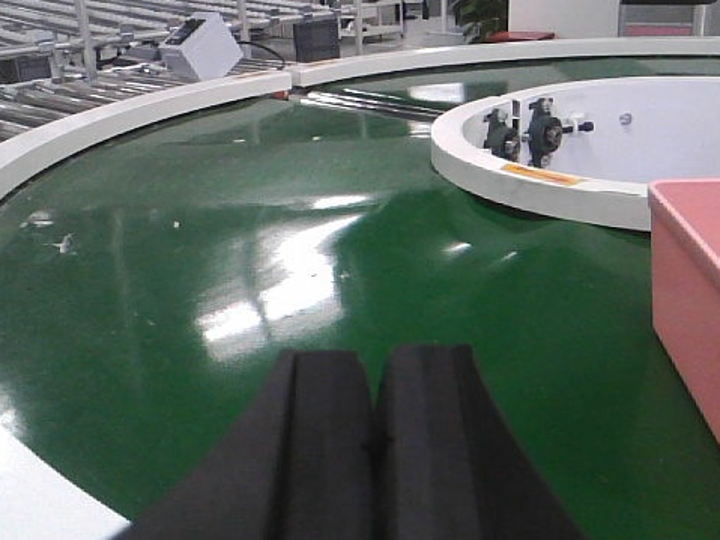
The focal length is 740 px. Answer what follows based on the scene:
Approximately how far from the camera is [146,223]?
28.52 inches

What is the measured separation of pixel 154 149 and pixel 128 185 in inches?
6.28

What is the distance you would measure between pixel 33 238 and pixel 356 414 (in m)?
0.668

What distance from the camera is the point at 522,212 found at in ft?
2.275

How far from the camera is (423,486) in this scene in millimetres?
86

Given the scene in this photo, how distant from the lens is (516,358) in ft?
1.520

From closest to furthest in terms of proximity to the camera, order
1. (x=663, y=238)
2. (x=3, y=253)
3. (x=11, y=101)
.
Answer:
1. (x=663, y=238)
2. (x=3, y=253)
3. (x=11, y=101)

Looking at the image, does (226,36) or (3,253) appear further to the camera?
(226,36)

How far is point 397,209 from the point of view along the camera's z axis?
2.362ft

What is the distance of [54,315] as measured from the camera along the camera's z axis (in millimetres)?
552

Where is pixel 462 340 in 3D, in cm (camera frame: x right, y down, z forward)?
(6.7, 4.6, 48.6)

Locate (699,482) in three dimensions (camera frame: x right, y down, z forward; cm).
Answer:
(15.9, 9.9, 35.7)

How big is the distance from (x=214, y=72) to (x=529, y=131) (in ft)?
2.915

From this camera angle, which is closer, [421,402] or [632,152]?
[421,402]

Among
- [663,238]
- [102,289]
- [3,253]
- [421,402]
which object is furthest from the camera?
[3,253]

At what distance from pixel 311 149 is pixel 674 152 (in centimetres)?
56.7

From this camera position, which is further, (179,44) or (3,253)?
(179,44)

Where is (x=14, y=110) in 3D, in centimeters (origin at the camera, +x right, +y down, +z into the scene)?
(-66.0, -30.5, 142.0)

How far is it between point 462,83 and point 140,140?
602 millimetres

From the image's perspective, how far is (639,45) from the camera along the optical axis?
153.8cm

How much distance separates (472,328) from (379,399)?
0.400 m

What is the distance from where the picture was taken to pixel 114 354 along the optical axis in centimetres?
49.4

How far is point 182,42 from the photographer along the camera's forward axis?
63.69 inches
